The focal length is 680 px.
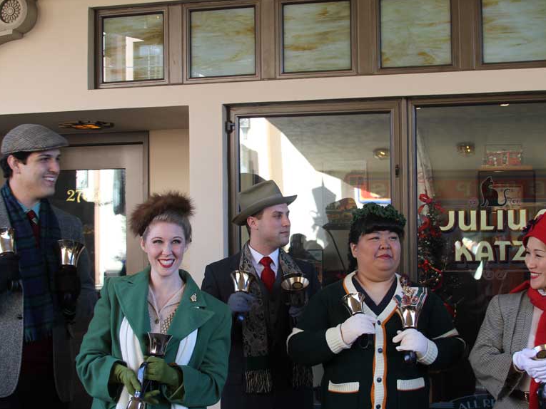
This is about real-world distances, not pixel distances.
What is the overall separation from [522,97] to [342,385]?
2470mm

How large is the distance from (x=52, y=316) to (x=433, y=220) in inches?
102

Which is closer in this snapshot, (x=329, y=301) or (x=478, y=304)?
(x=329, y=301)

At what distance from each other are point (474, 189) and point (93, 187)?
304 centimetres

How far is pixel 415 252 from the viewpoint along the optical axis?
4.53 m

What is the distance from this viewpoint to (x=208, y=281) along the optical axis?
3.60 m

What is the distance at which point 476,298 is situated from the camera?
4.62 m

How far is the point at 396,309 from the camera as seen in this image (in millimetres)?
3013

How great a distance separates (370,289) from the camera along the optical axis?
122 inches

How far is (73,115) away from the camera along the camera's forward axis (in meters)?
5.05

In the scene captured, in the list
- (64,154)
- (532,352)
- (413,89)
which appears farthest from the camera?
(64,154)

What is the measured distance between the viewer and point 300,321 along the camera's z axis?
3.17 metres

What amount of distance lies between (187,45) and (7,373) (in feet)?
8.67

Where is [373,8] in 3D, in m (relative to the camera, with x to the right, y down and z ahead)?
(0.69, -1.33, 4.63)

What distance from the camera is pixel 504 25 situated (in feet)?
14.7

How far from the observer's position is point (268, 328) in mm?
3470

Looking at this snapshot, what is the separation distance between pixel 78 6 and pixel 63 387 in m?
2.89

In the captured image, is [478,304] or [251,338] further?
[478,304]

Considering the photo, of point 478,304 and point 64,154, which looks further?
point 64,154

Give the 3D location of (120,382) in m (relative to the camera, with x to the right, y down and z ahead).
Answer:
(-0.60, 0.70, 2.68)

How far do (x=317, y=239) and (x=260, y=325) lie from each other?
4.80 ft

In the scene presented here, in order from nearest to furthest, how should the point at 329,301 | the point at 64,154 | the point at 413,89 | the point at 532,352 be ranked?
the point at 532,352
the point at 329,301
the point at 413,89
the point at 64,154

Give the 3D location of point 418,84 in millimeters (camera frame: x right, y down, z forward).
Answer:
(967, -798, 4499)
